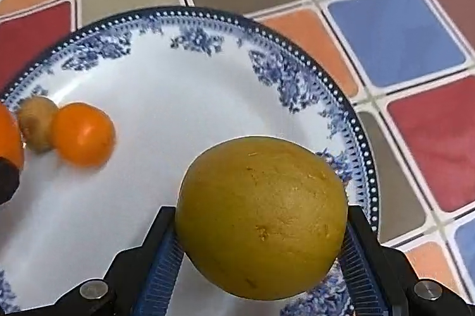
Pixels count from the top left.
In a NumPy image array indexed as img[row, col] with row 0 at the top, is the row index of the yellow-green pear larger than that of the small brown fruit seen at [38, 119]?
yes
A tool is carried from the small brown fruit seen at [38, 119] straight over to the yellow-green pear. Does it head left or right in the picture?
right
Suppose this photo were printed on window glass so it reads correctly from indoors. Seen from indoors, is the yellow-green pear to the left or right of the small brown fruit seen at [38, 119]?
right
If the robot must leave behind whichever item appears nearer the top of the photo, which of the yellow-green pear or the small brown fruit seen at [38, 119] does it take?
the yellow-green pear
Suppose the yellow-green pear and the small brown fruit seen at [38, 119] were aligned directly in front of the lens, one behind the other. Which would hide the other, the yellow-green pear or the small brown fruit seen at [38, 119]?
the yellow-green pear
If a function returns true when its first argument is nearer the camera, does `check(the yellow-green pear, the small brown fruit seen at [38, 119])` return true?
yes
